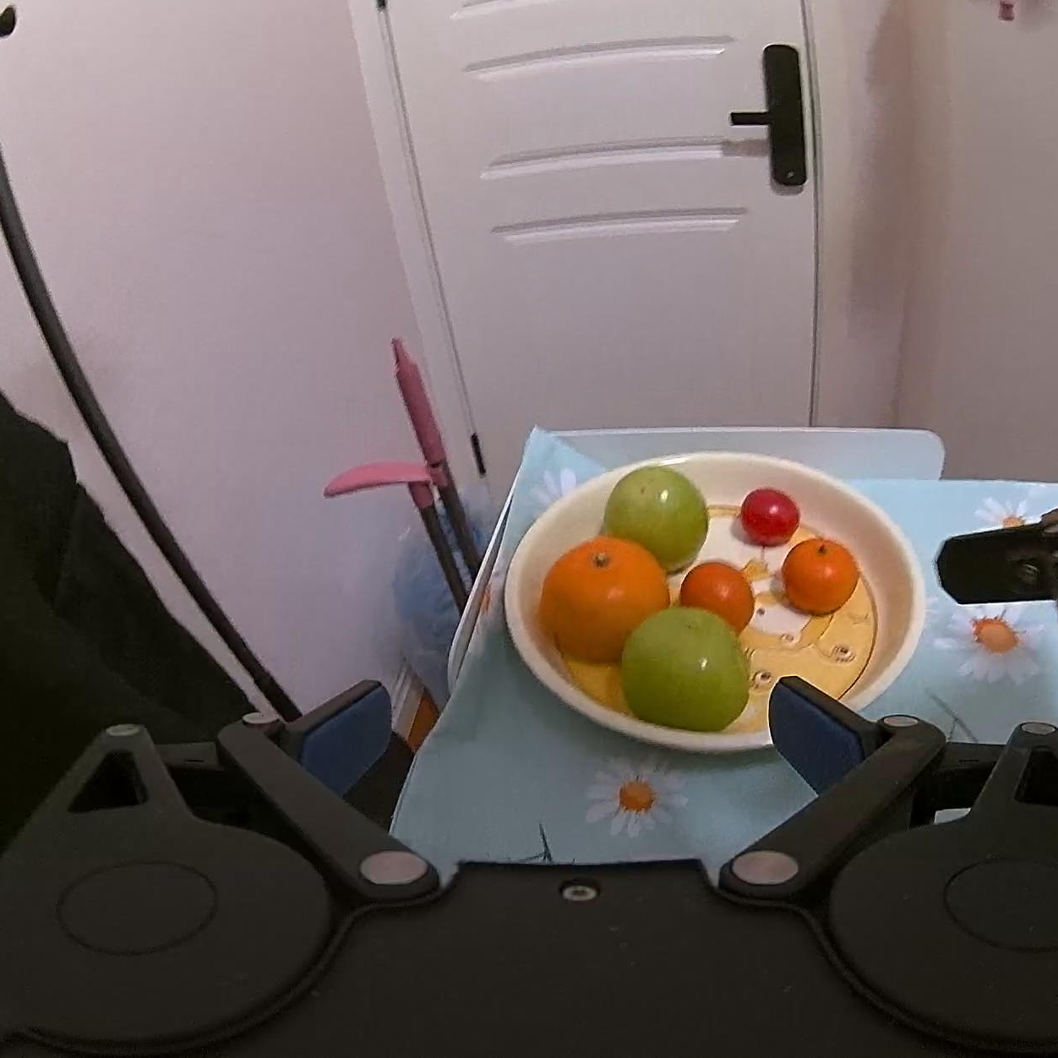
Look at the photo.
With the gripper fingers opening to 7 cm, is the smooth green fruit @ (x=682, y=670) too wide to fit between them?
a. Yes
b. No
b
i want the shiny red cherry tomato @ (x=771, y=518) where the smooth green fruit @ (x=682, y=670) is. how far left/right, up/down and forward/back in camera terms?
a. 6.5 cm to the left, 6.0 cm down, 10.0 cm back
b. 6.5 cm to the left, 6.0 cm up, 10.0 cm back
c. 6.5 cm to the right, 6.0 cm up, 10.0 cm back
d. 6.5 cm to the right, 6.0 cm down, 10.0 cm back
a
